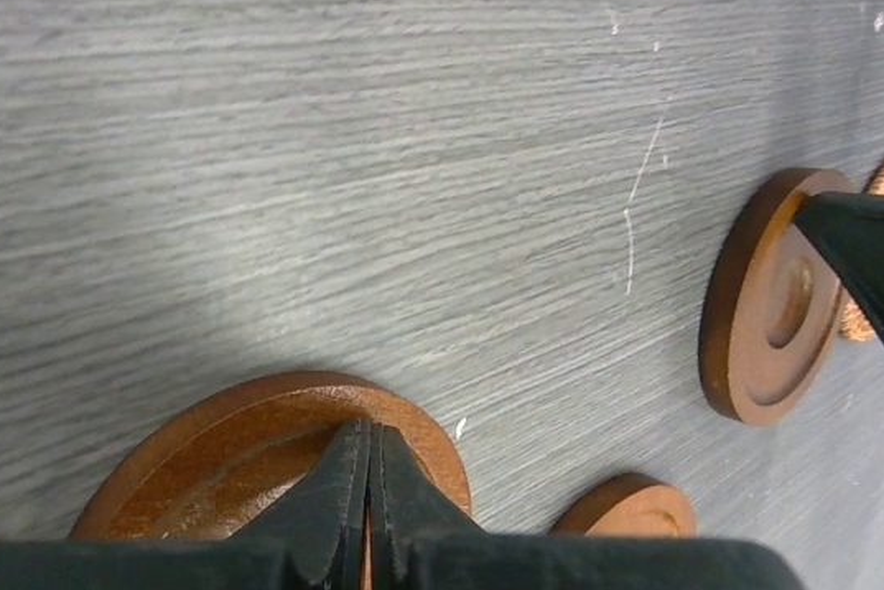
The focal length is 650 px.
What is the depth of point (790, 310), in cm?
27.6
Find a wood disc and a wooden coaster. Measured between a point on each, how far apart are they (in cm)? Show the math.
Wood disc: at (774, 304), depth ≈ 26.5 cm
Wooden coaster: at (226, 457), depth ≈ 13.4 cm
Difference across the image ≈ 20.1 cm
Depth difference = 26.5 − 13.4 = 13.1 cm
Distance = √(difference across the image² + depth difference²) = √(20.1² + 13.1²) = 24.0 cm
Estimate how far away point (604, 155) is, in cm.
19.0
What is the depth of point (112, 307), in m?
0.120
